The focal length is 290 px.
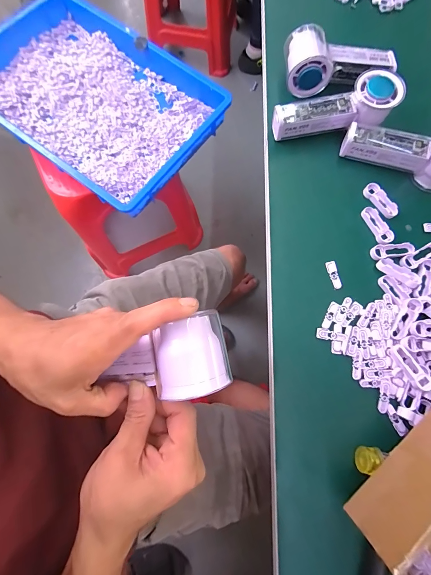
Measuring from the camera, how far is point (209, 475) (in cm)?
40.9

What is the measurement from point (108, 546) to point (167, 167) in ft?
1.879

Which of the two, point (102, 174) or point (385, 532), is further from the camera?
point (102, 174)

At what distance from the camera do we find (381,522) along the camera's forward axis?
0.233 metres

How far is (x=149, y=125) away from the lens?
2.163 ft

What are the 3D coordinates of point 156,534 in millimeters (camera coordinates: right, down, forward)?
(-80, 337, 409)

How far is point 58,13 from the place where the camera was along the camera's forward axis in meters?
0.682

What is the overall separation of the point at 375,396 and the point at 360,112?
0.337 m

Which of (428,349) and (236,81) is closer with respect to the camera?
(428,349)

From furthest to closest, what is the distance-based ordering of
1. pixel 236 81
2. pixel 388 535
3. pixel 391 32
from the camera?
pixel 236 81, pixel 391 32, pixel 388 535

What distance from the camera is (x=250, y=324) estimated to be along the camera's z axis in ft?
3.331

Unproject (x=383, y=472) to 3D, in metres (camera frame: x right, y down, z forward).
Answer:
(0.155, 0.169, 0.267)

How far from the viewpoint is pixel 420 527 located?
8.24 inches

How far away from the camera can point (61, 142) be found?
642mm

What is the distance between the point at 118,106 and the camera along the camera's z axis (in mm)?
657

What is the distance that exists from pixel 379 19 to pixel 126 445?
0.659 meters

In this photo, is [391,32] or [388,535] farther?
[391,32]

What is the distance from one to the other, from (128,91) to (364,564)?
0.888 metres

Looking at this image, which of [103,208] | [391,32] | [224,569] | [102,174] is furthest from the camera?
[224,569]

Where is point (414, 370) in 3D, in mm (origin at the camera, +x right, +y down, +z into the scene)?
(215, 88, 306)

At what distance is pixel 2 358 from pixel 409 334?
0.390 m

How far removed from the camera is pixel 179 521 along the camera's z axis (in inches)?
16.04

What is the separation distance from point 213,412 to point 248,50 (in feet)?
4.518
